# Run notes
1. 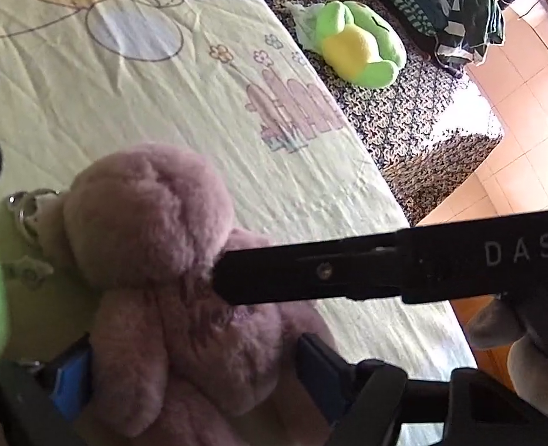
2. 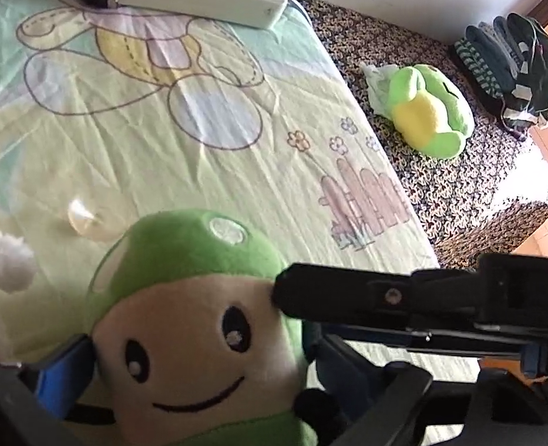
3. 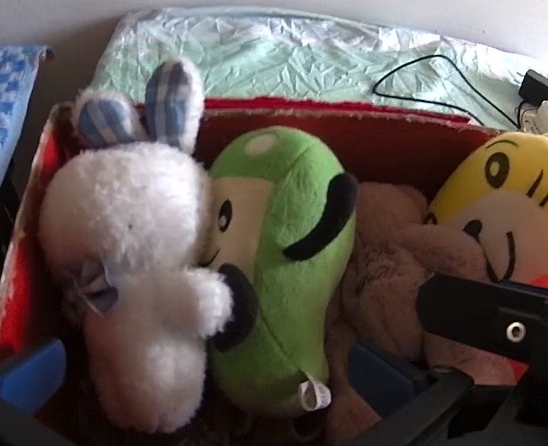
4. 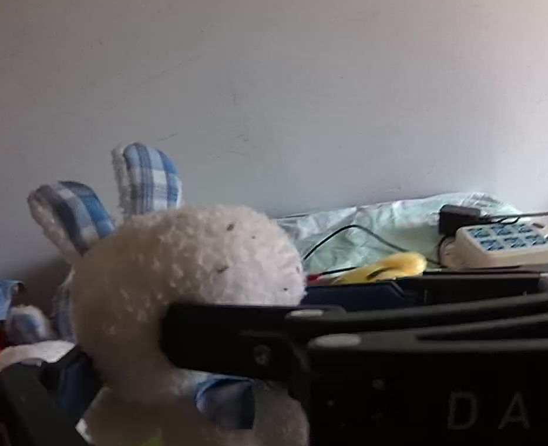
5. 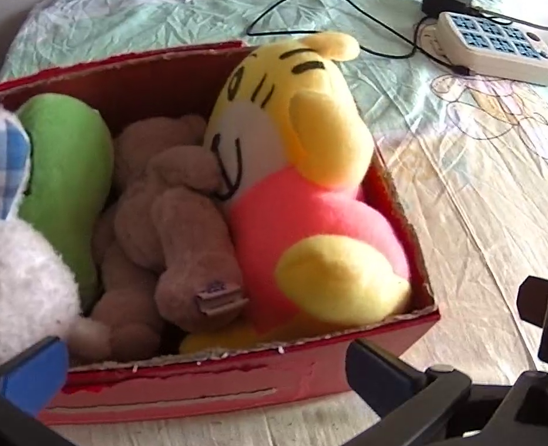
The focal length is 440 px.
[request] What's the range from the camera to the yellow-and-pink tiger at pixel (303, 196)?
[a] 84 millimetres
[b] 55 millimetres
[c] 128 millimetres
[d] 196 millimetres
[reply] d
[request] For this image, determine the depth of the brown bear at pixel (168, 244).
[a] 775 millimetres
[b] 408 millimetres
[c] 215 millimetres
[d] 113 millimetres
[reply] c
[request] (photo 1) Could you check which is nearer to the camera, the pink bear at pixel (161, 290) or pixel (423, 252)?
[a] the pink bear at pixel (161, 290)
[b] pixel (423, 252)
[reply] b
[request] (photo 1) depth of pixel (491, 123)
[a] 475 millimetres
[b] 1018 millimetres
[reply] b
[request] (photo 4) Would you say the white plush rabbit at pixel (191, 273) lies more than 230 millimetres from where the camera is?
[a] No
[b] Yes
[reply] a
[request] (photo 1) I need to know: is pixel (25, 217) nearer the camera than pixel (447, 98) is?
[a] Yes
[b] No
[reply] a
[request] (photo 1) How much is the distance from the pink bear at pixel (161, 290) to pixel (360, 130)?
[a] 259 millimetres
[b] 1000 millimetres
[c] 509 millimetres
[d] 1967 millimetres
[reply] c
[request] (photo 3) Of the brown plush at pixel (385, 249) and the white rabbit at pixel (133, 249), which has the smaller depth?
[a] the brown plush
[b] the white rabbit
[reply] b
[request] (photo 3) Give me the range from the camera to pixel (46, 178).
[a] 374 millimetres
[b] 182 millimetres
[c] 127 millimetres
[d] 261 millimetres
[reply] b
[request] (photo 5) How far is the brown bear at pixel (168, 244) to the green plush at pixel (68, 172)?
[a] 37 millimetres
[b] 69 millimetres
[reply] b
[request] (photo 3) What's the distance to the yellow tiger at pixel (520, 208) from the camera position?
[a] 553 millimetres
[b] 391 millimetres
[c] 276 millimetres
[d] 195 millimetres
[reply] d
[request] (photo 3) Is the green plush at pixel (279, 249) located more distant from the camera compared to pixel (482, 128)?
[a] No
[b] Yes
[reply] a
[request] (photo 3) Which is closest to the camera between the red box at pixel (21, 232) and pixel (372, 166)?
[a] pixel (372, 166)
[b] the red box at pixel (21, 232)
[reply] b
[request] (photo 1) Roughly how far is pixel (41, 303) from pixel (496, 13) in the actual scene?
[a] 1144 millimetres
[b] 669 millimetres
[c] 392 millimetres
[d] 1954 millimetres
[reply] a
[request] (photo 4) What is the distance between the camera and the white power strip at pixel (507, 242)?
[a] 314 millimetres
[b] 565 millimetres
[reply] b
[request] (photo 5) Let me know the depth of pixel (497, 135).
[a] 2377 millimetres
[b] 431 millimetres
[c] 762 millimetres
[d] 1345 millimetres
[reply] b
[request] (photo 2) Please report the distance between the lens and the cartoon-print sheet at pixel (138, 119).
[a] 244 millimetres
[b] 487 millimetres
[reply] a
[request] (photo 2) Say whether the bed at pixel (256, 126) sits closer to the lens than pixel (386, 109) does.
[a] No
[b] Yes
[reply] b
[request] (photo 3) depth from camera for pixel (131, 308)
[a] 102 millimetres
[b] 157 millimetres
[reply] b
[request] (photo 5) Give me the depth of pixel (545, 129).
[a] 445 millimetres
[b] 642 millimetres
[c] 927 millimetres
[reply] a
